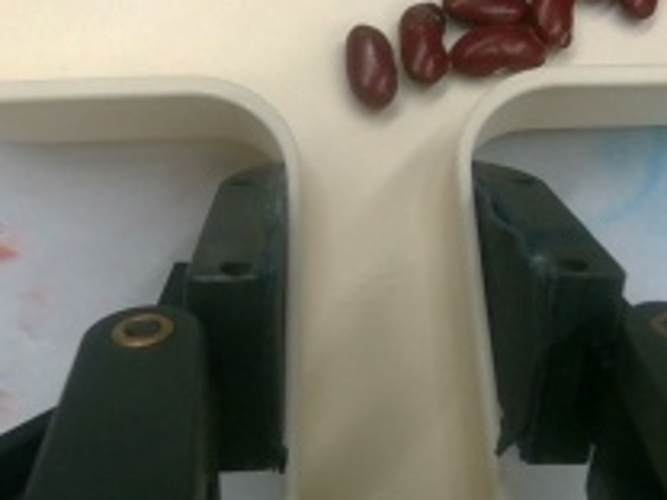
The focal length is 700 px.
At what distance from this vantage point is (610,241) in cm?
11.7

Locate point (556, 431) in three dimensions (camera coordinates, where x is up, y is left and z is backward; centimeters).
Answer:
(-1.8, -2.2, -6.8)

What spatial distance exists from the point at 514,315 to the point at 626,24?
62 millimetres

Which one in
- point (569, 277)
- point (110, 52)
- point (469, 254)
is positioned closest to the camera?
point (569, 277)

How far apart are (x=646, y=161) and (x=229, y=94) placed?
0.075m

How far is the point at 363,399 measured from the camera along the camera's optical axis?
0.308 ft

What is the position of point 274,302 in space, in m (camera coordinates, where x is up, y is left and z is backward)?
(-0.005, 0.006, -0.066)

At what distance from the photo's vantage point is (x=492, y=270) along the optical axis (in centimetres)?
7.8

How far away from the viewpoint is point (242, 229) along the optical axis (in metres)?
0.072

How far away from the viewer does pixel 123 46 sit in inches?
4.29

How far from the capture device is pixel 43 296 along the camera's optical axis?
0.119 meters

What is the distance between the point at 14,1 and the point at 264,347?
0.264 feet

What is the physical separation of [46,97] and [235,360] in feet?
0.152

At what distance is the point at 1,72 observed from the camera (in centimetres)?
10.8

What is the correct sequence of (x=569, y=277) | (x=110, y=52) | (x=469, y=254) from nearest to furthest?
(x=569, y=277) → (x=469, y=254) → (x=110, y=52)

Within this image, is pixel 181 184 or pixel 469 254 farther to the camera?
pixel 181 184

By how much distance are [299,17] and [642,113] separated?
0.053m

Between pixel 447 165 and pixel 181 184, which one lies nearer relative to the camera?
pixel 447 165

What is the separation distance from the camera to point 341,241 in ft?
0.326

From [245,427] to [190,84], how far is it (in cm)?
4.4

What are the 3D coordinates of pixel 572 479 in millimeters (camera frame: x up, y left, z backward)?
(-34, -36, -102)

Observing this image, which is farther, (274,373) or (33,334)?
(33,334)

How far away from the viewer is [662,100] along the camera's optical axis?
0.304 ft
